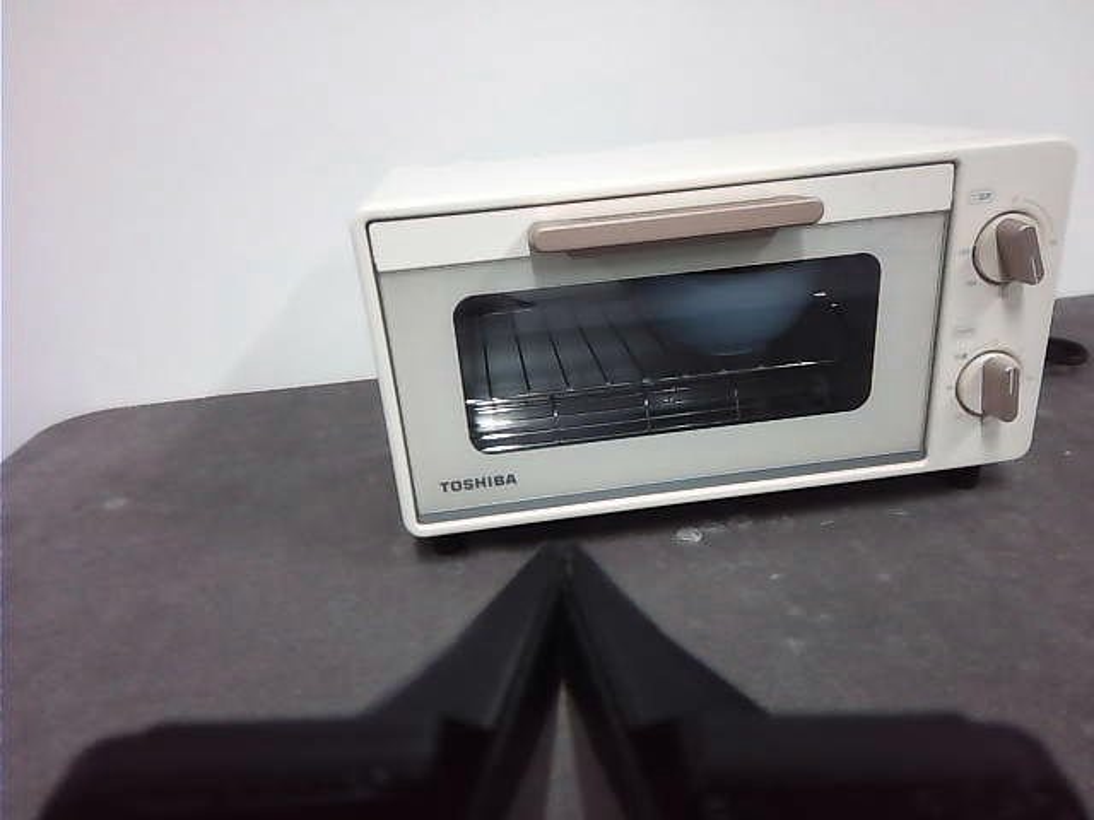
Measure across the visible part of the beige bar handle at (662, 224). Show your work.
Physical span: about 13.7 cm
Edge pixels: (528, 239), (822, 208)
Span in the image = sqrt((822 - 528)^2 + (239 - 208)^2) = 296 px
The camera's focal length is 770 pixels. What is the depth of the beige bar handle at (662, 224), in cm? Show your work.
Depth = focal length * physical span / span in the image = 770 * 13.7 / 296 = 35.6 cm
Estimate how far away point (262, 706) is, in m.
0.353
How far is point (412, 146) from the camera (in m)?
0.681
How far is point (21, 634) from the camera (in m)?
0.415
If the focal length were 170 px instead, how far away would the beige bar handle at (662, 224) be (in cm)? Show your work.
Depth = focal length * physical span / span in the image = 170 * 13.7 / 296 = 7.9 cm
